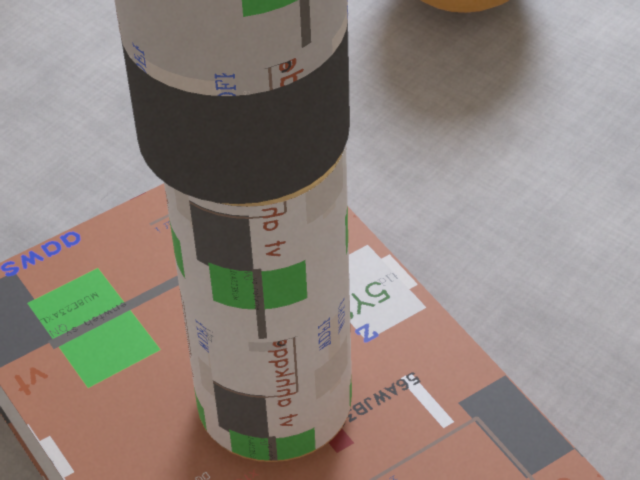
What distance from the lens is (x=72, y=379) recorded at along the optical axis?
56.0 centimetres

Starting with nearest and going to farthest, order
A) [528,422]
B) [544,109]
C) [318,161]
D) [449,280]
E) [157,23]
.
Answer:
[157,23] → [318,161] → [528,422] → [449,280] → [544,109]

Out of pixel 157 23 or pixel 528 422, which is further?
pixel 528 422

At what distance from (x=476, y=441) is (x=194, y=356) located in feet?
0.334

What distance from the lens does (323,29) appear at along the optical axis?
0.400m

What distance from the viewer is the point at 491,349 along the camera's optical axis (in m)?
0.605

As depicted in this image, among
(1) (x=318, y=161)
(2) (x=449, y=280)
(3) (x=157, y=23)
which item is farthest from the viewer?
(2) (x=449, y=280)

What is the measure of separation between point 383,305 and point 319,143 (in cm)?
16.1

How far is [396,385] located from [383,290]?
43 mm

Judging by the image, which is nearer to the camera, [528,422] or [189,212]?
[189,212]

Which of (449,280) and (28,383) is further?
(449,280)

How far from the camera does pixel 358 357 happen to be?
0.563 metres

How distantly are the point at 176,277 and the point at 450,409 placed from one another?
0.115 metres

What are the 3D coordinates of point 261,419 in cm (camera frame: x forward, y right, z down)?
(51.2, -1.9, 5.7)

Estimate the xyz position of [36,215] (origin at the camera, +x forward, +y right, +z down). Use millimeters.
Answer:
(657, -116, -10)

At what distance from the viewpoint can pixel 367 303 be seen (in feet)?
1.900

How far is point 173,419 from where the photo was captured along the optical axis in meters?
0.548

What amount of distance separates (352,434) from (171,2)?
207 mm

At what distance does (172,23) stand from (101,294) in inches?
8.53

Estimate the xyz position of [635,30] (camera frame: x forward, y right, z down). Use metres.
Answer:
(0.722, 0.142, -0.095)

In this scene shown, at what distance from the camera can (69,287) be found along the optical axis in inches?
23.15

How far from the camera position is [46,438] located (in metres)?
0.544

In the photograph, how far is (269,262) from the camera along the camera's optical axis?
45.4cm
